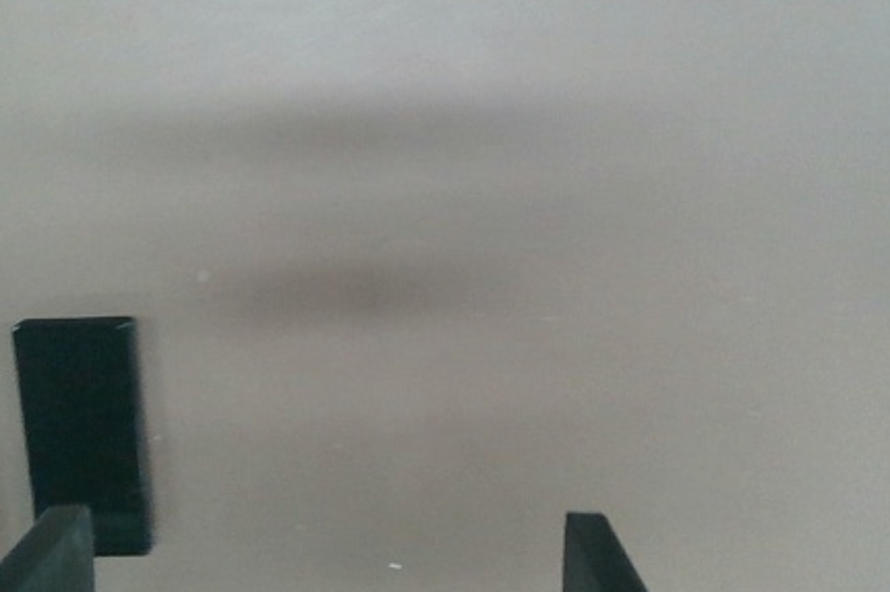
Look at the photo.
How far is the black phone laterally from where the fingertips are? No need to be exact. Left 176 millimetres
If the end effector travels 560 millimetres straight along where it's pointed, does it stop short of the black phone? Nope
